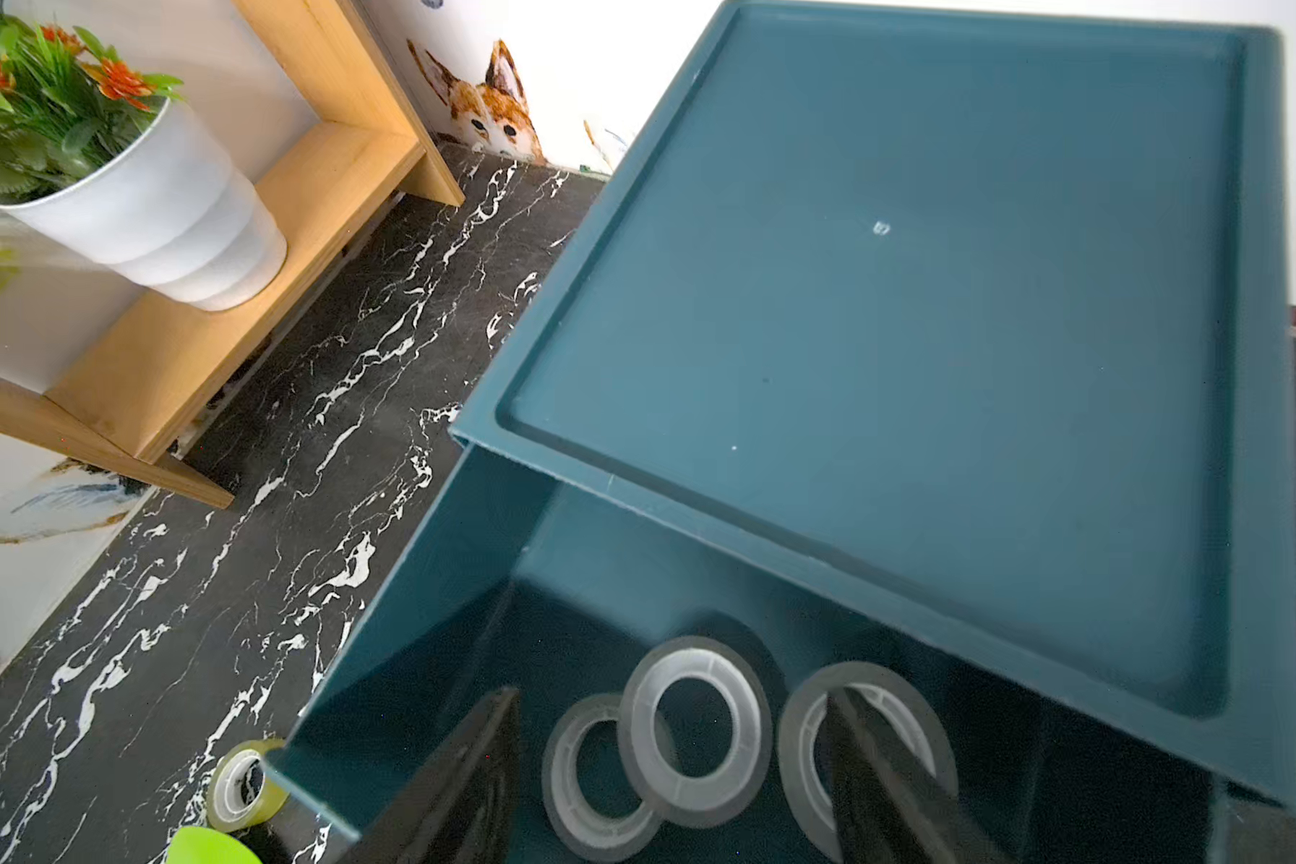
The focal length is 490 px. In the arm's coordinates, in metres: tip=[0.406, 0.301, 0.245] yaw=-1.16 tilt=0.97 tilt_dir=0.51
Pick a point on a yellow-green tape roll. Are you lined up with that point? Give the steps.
Yellow-green tape roll: at (247, 799)
Where the gripper would land if lowered straight down: (680, 714)
Gap right in the picture: about -0.314 m
Gap up in the picture: about -0.044 m
Picture right, in the arm's axes = (cos(yaw), sin(yaw)) = (cos(-1.16), sin(-1.16)) = (0.399, -0.917)
Picture up, in the arm's axes = (-sin(yaw), cos(yaw)) = (0.917, 0.399)
Move = gap right * picture right + gap up * picture up = -0.314 * (0.399, -0.917) + (-0.044) * (0.917, 0.399) = (-0.166, 0.270) m
Target = tip + move = (0.406, 0.301) + (-0.166, 0.270) = (0.240, 0.571) m
Length of the move = sqrt((-0.166)^2 + 0.270^2) = 0.317 m
Lined up (within 0.02 m)? 0.317 >= 0.02, so no
